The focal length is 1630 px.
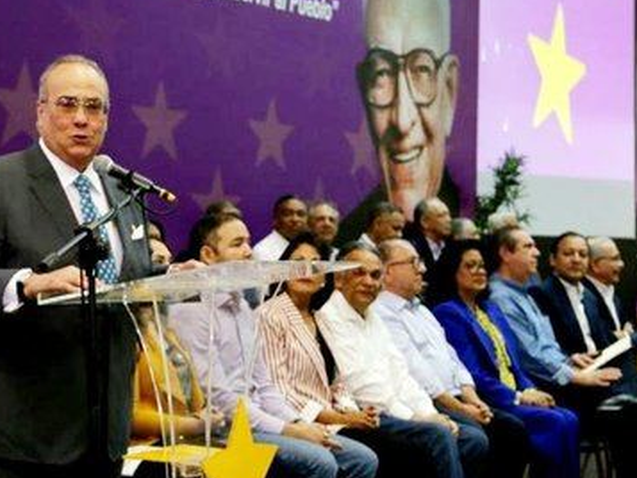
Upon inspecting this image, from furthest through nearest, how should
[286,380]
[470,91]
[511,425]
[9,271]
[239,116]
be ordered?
[470,91] → [239,116] → [511,425] → [286,380] → [9,271]

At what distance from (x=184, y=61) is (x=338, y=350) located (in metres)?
2.74

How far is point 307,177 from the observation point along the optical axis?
8.91 meters

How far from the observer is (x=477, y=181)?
10502 millimetres

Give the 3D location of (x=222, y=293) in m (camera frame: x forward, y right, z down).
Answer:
(3.39, -0.20, 0.11)

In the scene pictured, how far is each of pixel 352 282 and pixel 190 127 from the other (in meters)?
2.52

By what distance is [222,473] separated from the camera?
3284 mm

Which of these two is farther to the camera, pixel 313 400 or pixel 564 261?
pixel 564 261

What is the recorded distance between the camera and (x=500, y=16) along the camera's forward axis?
1084cm

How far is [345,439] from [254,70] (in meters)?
3.62

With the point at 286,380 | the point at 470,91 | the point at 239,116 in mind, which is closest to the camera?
the point at 286,380

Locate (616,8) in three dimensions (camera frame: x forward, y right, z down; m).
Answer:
(12.28, 2.23, -1.73)

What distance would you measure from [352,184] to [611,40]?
12.4ft

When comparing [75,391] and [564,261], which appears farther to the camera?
[564,261]

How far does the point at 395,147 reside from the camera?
966 centimetres

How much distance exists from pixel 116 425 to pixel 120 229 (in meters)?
0.39

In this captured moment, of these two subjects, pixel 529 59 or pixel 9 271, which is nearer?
pixel 9 271

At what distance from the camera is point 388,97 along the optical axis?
31.7ft

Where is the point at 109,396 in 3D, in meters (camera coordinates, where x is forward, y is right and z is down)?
(3.18, -0.41, 0.31)

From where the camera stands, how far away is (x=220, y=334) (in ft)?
12.1

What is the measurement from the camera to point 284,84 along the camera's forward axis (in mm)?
8740

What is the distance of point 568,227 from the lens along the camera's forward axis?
1172cm

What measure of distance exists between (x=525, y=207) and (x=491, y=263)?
3715 mm
